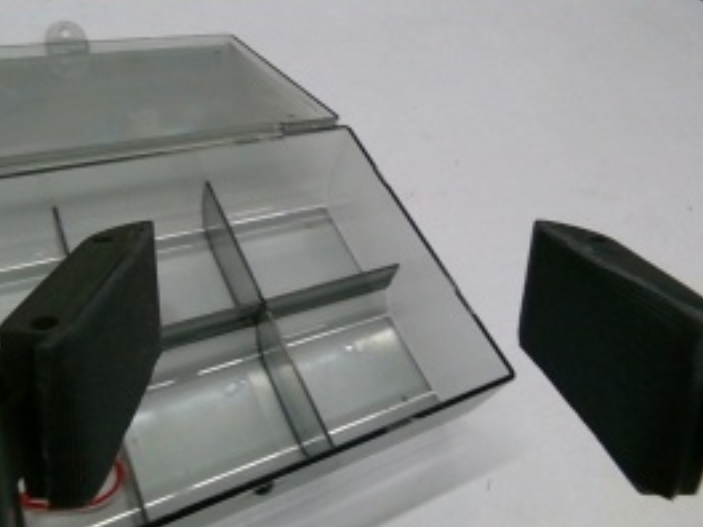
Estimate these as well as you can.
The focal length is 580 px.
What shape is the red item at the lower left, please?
Curved, like a ring
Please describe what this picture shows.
An open, see-through plastic case with divided compartments sits on a pale surface between two black gripper fingers, with a curved red item partly visible at the lower left.
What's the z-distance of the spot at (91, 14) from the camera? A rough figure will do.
Estimated at 31 centimetres.
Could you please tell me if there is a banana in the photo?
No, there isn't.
